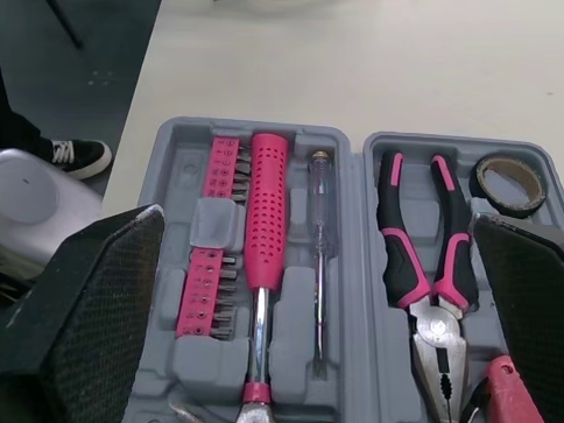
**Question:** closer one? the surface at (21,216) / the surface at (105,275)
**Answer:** The surface at (105,275)

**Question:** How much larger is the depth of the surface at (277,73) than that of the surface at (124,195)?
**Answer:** 5.7 cm

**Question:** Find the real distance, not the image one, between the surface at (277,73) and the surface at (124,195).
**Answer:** 14.1 cm

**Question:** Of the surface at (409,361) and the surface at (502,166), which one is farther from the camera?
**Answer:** The surface at (502,166)

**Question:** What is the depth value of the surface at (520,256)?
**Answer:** 8.1 cm

